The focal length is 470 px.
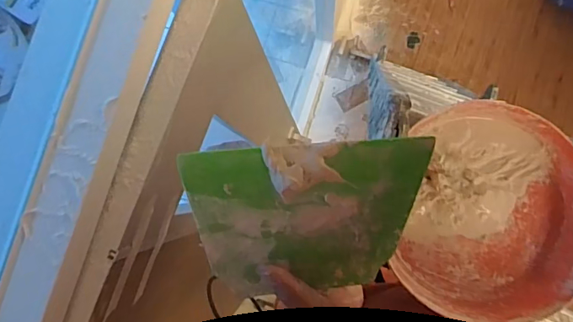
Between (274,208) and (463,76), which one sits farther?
(463,76)

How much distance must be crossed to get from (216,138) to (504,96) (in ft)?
7.137

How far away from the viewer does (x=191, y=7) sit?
0.479 metres

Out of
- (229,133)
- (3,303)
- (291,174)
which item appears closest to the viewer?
(291,174)

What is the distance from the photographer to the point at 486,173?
49.7 centimetres

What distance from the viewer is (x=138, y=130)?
0.479 metres

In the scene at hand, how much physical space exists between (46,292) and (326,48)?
231.8cm

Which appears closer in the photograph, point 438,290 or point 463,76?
point 438,290

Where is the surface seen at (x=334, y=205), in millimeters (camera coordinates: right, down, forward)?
(34, 31, 338)

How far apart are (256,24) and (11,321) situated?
7.548 feet

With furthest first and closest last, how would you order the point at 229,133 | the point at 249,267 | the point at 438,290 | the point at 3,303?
the point at 229,133
the point at 438,290
the point at 3,303
the point at 249,267

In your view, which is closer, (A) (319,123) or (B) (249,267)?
(B) (249,267)

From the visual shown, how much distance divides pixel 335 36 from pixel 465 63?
71.0 cm

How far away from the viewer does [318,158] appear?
0.313 metres

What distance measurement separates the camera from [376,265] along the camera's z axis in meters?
0.371

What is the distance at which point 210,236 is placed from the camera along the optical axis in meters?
0.331

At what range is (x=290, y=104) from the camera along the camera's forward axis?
8.496ft

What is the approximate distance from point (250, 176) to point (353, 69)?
2.368 metres

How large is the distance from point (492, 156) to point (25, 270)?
468 mm

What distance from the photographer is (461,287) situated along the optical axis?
0.493 m

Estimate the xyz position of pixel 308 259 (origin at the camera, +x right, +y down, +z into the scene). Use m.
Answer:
(0.017, 0.074, 0.357)

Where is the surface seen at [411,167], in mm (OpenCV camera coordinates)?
(88, 4, 334)

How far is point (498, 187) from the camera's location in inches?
19.49
